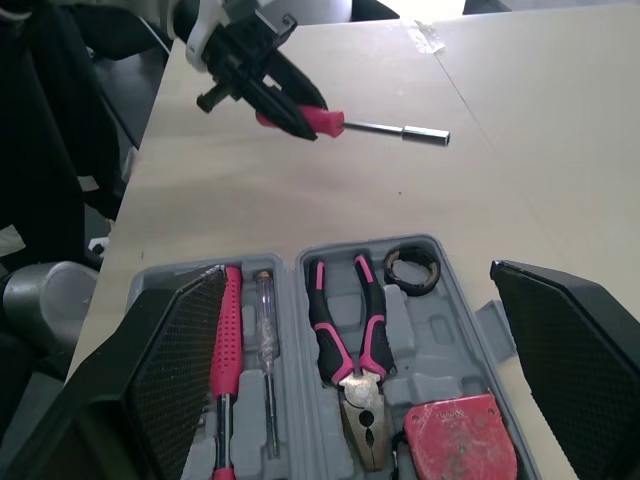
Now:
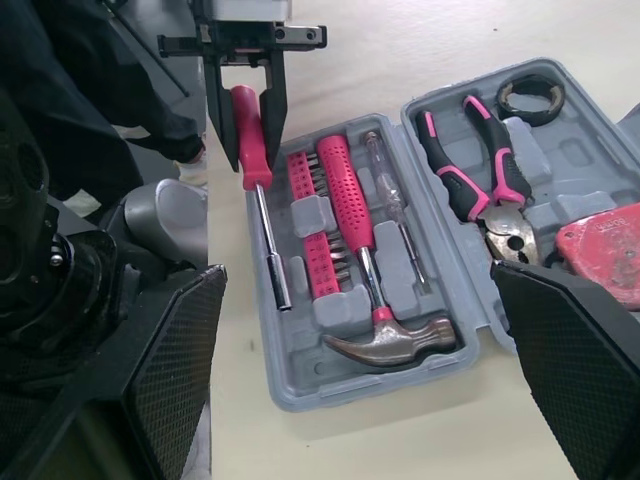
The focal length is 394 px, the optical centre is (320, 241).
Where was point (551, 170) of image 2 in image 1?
[415, 345]
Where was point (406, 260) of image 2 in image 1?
[262, 417]
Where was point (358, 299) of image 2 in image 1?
[203, 455]
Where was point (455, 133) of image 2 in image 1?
[342, 287]
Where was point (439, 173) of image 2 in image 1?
[315, 328]
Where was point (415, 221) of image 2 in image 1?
[281, 375]
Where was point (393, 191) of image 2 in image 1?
[268, 339]
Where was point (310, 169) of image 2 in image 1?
hidden
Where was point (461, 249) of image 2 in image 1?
[315, 416]
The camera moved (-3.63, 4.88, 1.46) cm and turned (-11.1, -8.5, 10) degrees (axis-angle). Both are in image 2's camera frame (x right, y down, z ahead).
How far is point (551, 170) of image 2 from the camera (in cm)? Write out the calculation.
Same point in image 1: (415, 345)
Lens distortion: small
With the camera's turn undone = (415, 345) rotated by (11.1, 8.5, -10) degrees = (486, 246)
Parallax in y = 246 - 170 = 76 px
Pixels from centre = 246 - 241 = 5 px
Depth = (focal length × move down - pixels from centre × move ahead) / parallax = (394 × 4.88 - 5 × 1.46) / 76 = (1922.72 - 7.3) / 76 = 1915.42 / 76 = 25.2 cm
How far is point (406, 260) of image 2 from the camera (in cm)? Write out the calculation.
Same point in image 1: (262, 417)
Lens distortion: small
With the camera's turn undone = (262, 417) rotated by (11.1, 8.5, -10) degrees = (345, 333)
Parallax in y = 333 - 260 = 73 px
Pixels from centre = 333 - 241 = 92 px
Depth = (focal length × move down - pixels from centre × move ahead) / parallax = (394 × 4.88 - 92 × 1.46) / 73 = (1922.72 - 134.32) / 73 = 1788.4 / 73 = 24.5 cm
